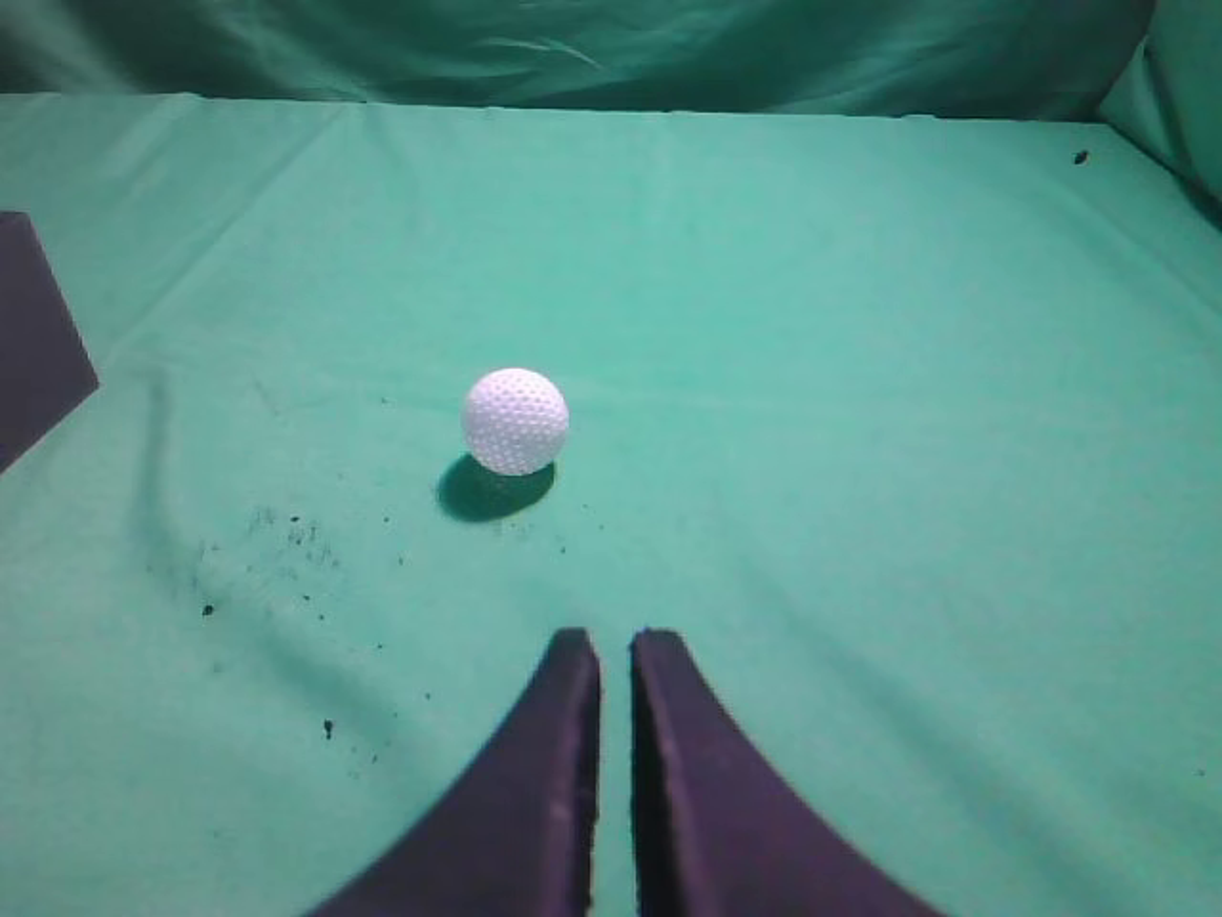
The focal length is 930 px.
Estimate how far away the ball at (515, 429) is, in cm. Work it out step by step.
Physical span ~ 4.0 cm
Endpoints: (515, 367), (515, 476)
Apparent span = 476 - 367 = 109 px
Distance = focal length * physical span / apparent span = 930 * 4.0 / 109 = 34.1 cm
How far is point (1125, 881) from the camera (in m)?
0.226
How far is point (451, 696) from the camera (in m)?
0.272
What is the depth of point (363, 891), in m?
0.065
